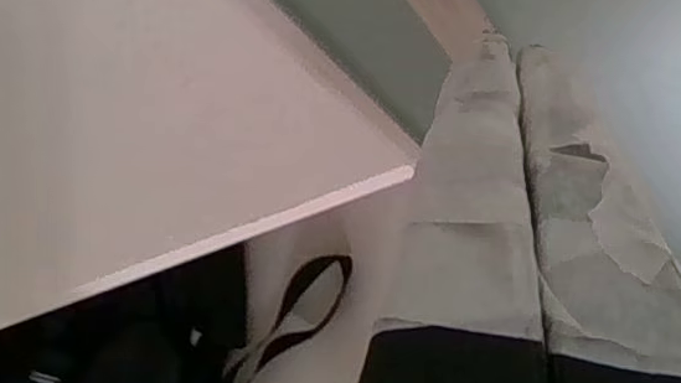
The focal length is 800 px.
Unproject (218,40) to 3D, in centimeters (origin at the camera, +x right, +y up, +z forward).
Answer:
(-8.4, 10.7, 56.4)

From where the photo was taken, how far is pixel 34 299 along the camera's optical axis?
0.559m

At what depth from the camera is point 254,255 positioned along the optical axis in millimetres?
1039

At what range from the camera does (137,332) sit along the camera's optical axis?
994 mm

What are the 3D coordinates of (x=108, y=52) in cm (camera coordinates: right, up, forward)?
(-17.1, 10.5, 60.8)

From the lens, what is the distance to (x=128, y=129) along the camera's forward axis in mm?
574

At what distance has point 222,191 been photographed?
520 millimetres

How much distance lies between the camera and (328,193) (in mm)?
486

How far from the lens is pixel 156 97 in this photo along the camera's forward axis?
57.1cm

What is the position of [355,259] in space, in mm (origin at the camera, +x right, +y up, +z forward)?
(20, -81, 987)

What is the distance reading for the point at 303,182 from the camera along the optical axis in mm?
496

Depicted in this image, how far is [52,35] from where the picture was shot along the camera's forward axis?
64.2 cm
